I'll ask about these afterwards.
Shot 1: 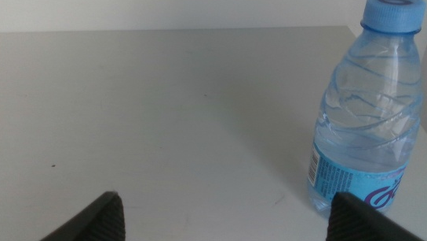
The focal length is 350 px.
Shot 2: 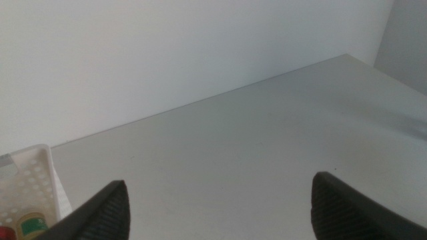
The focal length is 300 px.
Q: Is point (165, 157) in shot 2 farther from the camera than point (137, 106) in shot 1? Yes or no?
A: Yes.
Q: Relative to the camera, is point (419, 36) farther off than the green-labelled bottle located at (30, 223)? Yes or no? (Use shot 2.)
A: Yes.
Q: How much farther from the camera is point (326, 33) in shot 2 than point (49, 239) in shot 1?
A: 77.4 centimeters.
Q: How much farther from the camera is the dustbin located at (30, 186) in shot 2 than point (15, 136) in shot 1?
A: 11.7 centimeters.
